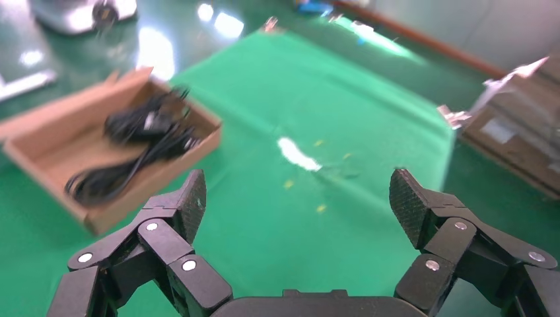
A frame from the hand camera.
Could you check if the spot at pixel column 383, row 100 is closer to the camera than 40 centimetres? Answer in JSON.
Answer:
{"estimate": false}
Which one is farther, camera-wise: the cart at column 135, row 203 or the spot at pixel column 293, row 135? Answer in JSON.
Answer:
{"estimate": null}
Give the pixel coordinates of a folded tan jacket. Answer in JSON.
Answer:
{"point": null}
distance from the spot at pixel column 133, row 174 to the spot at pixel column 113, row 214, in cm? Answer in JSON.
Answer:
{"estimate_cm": 5.5}
